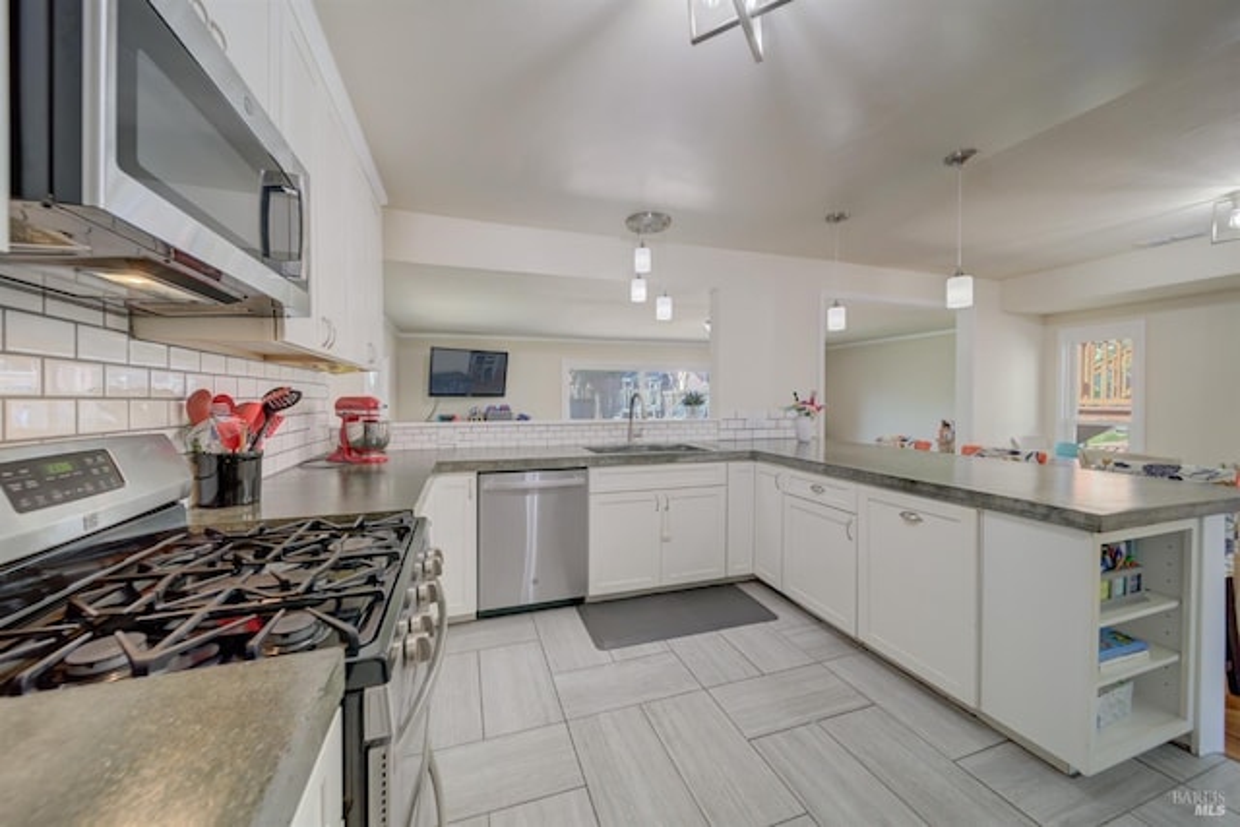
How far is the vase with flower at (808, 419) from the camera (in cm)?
342.0
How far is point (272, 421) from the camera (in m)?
1.55
